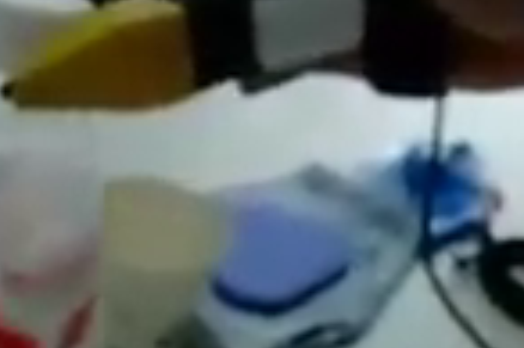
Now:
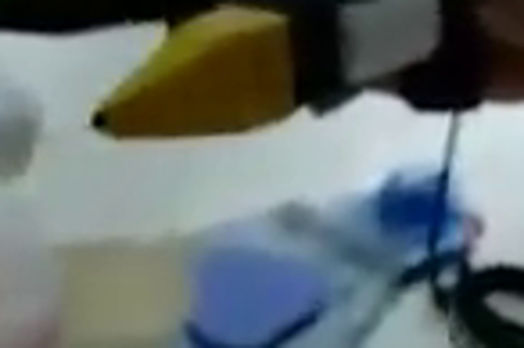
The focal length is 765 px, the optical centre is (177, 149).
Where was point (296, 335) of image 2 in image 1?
[320, 292]
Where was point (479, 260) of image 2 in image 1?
[500, 232]
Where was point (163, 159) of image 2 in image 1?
[184, 119]
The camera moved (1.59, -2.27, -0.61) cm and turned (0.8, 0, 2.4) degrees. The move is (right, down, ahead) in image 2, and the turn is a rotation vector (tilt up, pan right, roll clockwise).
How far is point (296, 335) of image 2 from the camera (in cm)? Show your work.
Match in image 1: (320, 292)
Lens distortion: too large to triangulate
Depth by eye ≈ 41.7 cm
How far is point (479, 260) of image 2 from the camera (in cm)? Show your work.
Match in image 1: (500, 232)
Lens distortion: too large to triangulate
Depth by eye ≈ 54.6 cm
